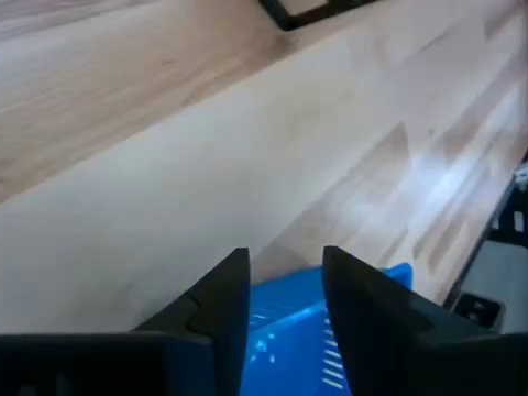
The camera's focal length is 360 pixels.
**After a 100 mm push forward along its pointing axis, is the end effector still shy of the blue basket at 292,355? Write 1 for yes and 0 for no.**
0

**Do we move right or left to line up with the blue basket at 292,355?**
Right

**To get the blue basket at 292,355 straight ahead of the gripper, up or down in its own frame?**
Down

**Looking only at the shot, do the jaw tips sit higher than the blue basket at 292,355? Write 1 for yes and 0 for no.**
1

